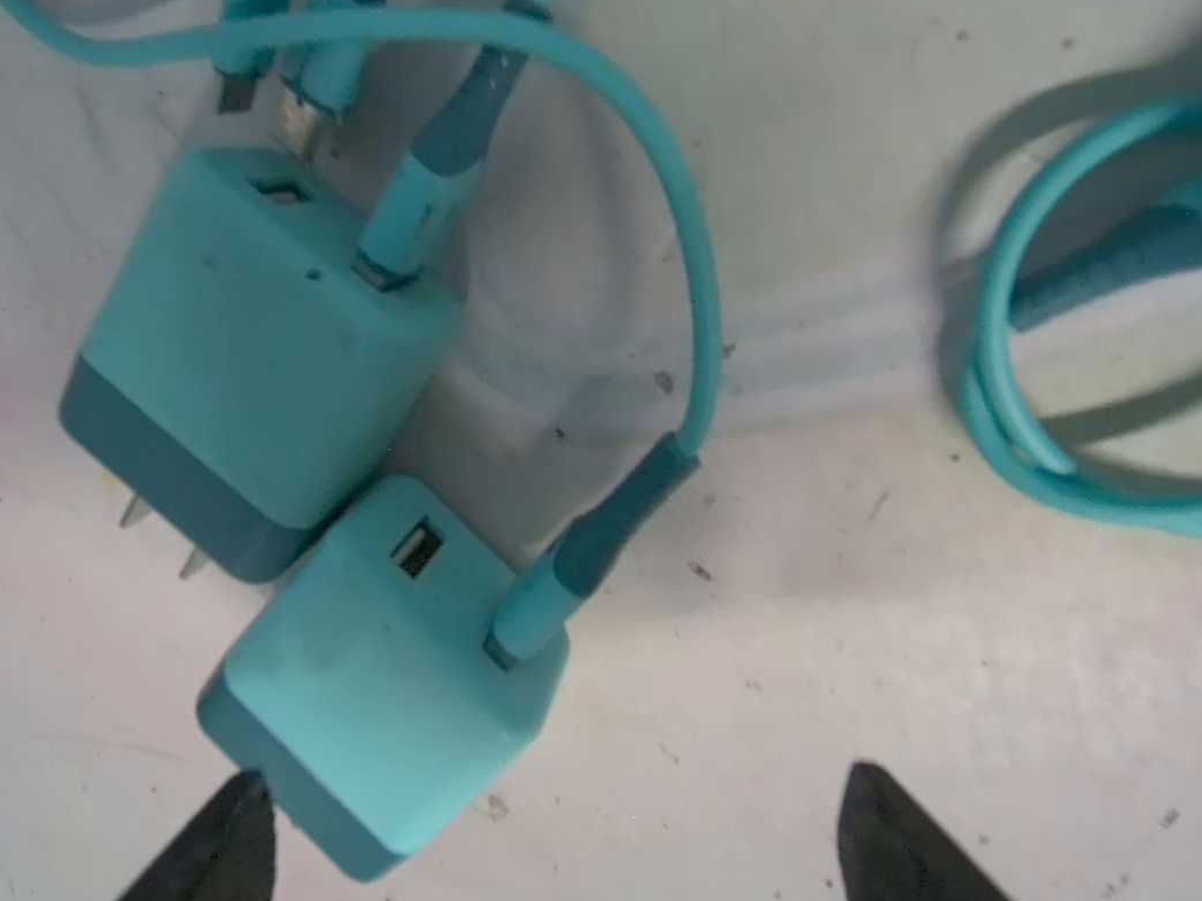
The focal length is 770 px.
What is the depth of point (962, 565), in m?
0.110
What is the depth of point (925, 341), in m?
0.104
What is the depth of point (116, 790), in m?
0.171
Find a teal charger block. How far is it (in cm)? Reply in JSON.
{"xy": [362, 700], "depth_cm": 11.0}
